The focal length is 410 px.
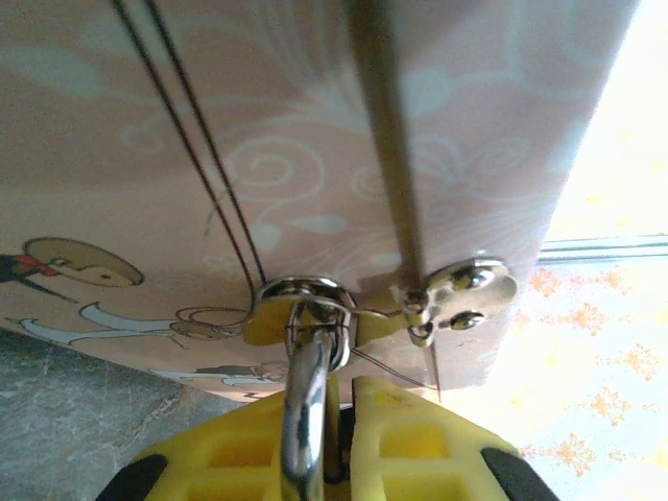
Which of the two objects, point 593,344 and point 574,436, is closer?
point 574,436

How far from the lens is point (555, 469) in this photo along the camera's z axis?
1.995 feet

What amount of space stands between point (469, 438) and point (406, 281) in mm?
28

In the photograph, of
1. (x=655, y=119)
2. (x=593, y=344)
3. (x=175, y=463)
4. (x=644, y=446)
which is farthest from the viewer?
(x=593, y=344)

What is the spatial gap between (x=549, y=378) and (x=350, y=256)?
737 millimetres

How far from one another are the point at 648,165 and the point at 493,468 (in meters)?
0.68

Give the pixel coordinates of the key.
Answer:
(301, 418)

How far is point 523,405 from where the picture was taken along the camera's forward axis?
660 millimetres

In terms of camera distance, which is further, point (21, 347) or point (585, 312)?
point (585, 312)

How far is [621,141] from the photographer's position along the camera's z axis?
0.53 meters

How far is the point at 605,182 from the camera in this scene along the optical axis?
23.71 inches

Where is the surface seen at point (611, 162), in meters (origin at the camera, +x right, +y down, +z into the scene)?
(0.394, -0.125, 0.567)

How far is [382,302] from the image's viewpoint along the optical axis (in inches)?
2.78

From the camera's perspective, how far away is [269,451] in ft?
0.22

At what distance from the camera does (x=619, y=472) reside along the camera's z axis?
0.59 metres

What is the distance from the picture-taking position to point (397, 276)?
0.07 metres

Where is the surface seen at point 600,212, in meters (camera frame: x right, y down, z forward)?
(0.444, -0.064, 0.664)

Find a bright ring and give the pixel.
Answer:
(297, 290)
